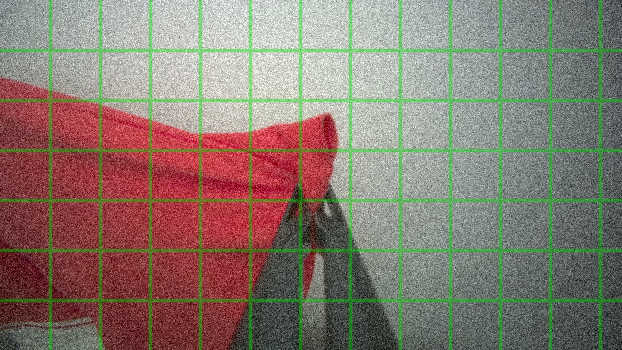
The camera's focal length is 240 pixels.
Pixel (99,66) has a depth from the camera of 256 millimeters.
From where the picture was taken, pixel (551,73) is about 231 millimeters away.
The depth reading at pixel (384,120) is 265 millimeters.
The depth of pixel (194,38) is 241 millimeters.
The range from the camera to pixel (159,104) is 270 millimeters.
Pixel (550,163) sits 272 millimeters from the camera.
